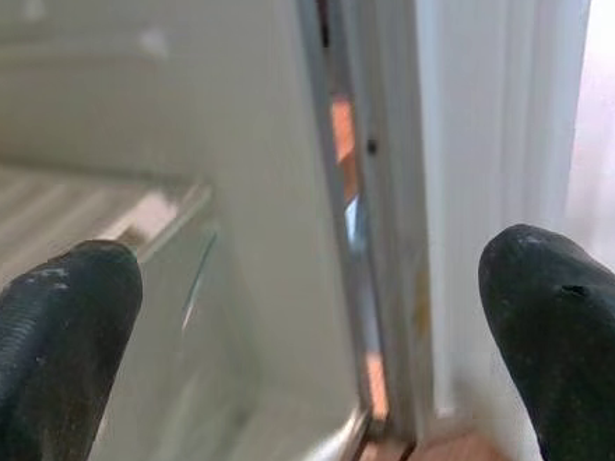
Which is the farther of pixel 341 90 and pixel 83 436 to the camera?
pixel 341 90

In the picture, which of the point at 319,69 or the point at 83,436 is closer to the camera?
the point at 83,436

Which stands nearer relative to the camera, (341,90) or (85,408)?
(85,408)

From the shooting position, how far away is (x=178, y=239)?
35.5 cm

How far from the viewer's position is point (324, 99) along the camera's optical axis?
1.055 ft

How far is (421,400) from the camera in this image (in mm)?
455

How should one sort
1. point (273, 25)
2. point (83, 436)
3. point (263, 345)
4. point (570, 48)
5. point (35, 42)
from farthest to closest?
1. point (263, 345)
2. point (35, 42)
3. point (273, 25)
4. point (570, 48)
5. point (83, 436)

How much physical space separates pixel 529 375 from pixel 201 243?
30.7 cm

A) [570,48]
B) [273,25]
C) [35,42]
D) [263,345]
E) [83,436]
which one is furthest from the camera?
[263,345]

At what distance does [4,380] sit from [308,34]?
0.895 ft

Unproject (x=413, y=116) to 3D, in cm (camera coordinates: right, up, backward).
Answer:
(5.5, 6.0, -30.8)

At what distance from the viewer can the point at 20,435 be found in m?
0.06

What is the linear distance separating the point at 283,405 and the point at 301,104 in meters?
0.27

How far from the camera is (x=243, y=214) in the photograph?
0.39 metres

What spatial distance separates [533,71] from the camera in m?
0.25

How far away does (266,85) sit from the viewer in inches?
12.91

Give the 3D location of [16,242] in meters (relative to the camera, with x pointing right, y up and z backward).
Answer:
(-0.167, -0.007, -0.318)

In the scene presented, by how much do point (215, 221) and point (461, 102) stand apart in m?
0.18

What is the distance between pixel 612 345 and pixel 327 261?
32.6cm

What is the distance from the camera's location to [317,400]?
0.47 meters

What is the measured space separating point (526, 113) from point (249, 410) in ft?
1.08

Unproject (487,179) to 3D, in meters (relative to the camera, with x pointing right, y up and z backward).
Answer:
(0.092, 0.026, -0.302)

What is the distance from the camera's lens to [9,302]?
0.07 m
